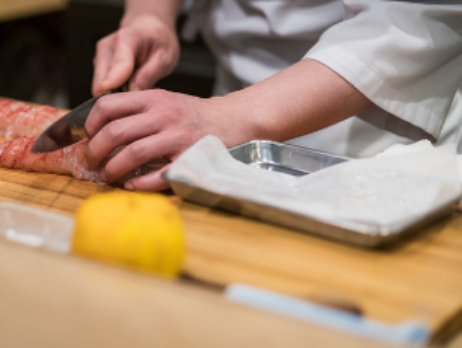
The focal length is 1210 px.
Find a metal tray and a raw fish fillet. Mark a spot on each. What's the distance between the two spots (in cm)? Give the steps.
Metal tray: at (302, 221), depth ≈ 107.7 cm
Raw fish fillet: at (47, 161), depth ≈ 124.4 cm
Gap across the image ≈ 23.6 cm
Depth gap = 124.4 - 107.7 = 16.7 cm
Total distance = √(gap across the image² + depth gap²) = √(23.6² + 16.7²) = 28.9 cm
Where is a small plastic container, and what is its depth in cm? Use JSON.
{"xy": [23, 226], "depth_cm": 108.7}
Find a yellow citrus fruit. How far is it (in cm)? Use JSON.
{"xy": [132, 232], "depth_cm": 97.2}
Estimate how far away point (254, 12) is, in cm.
161.8
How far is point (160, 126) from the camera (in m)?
1.20
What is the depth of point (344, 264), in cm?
103.5
